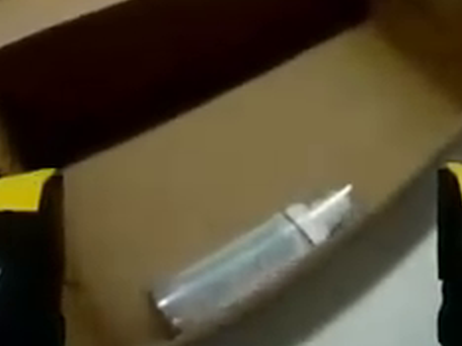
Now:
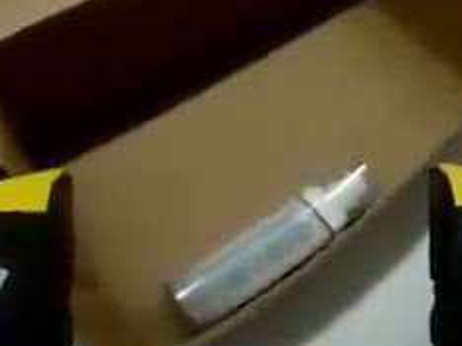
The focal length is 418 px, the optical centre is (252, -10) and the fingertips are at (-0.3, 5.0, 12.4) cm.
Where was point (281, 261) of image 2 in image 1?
[263, 274]
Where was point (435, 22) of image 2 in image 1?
[426, 47]
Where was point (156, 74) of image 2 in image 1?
[153, 88]
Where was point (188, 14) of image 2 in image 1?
[185, 32]
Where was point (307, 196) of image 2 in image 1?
[290, 213]
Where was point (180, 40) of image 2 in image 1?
[177, 56]
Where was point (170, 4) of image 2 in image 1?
[167, 21]
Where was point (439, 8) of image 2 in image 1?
[431, 34]
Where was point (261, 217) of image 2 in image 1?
[246, 230]
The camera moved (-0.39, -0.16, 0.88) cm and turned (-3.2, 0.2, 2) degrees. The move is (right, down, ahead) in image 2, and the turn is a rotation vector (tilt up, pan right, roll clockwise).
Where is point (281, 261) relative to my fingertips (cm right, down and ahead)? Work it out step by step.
In image 1: (263, 274)
Lens distortion: too large to triangulate
Estimated depth: about 16.1 cm
Right of the camera: about 1.3 cm
Down from the camera: about 12.4 cm
Offset = (right, down, depth) - fingertips = (1.3, 12.4, 16.1) - (-0.3, 5.0, 12.4) = (1.6, 7.4, 3.7) cm
Would the fingertips close on that exact spot? no
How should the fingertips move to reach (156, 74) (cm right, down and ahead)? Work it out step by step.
In image 1: (153, 88)
Lens distortion: small
Corrected for the turn = (153, 88) rotated by (3.2, -0.2, -2) degrees = (156, 67)
Disparity in y = 67 - 74 = -7 px, too small to triangulate
Estimated depth: about 25.1 cm
Right of the camera: about -5.9 cm
Down from the camera: about 5.2 cm
Offset = (right, down, depth) - fingertips = (-5.9, 5.2, 25.1) - (-0.3, 5.0, 12.4) = (-5.6, 0.2, 12.7) cm
Would the fingertips close on that exact spot? no
